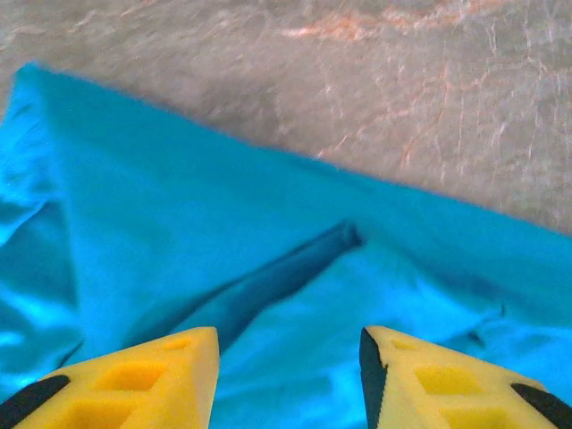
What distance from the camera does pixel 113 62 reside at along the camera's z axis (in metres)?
0.131

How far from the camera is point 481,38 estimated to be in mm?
144

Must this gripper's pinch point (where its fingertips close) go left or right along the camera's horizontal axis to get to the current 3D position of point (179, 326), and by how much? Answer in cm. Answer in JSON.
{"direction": "left", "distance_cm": 4.3}

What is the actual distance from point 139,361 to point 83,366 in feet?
0.036

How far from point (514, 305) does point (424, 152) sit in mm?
78

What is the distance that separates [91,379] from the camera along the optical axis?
2.64 inches

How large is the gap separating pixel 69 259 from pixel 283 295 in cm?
9.1

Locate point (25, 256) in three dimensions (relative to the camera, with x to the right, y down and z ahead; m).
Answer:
(-0.106, 0.017, 0.144)

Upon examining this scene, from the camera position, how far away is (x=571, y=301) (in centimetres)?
15.7

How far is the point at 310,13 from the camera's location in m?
0.134

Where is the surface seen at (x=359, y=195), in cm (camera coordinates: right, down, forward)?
(3.2, -0.8, 14.6)

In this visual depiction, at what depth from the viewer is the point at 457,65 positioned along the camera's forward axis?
14.6 centimetres

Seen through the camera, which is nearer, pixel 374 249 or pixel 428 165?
pixel 374 249

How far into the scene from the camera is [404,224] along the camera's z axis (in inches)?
5.81

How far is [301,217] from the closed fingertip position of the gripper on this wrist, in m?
0.053

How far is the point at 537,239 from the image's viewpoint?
0.163 m

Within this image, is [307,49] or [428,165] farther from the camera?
[428,165]

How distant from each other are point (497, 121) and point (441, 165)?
0.031 m

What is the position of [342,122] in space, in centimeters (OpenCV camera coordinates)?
(2.6, -3.9, 14.8)

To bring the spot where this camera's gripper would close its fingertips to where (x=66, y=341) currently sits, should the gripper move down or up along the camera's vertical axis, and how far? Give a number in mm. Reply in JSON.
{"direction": "down", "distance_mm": 20}

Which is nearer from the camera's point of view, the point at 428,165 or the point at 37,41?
the point at 37,41

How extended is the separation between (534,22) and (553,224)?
9.5 centimetres

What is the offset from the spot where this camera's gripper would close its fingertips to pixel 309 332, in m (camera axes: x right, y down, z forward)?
(0.010, 0.013, 0.049)

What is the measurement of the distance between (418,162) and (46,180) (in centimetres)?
15.4

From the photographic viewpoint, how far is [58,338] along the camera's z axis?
151 mm
